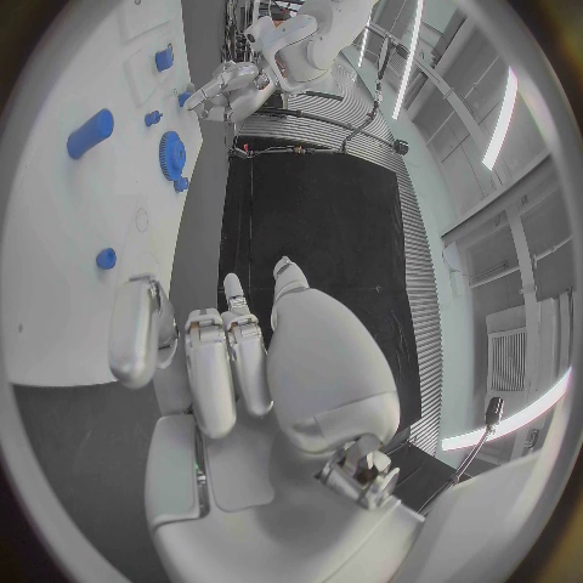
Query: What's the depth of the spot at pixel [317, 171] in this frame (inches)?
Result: 38.4
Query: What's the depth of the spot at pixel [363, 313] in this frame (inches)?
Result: 38.7
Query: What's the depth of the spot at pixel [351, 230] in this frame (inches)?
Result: 39.4
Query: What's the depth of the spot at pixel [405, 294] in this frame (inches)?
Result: 42.1
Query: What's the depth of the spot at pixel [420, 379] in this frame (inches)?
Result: 39.7
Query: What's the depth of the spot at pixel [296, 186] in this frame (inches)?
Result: 37.2
